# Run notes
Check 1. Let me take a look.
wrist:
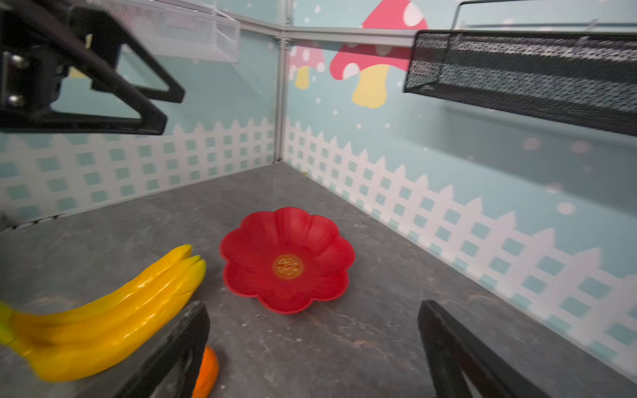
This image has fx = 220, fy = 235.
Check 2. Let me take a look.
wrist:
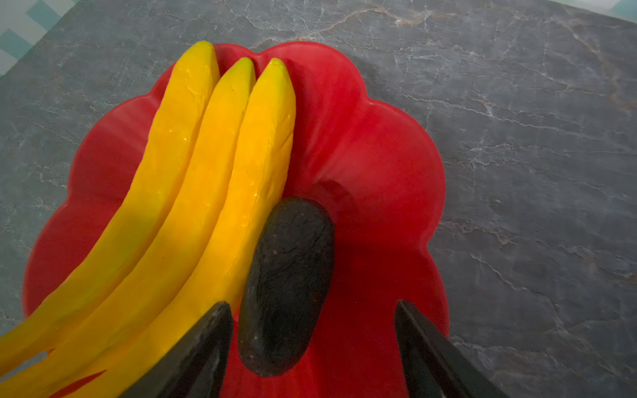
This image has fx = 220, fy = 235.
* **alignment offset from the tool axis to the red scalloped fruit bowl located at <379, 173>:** Right 0.044 m / up 0.032 m.
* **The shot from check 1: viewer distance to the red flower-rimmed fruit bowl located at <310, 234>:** 0.514 m.
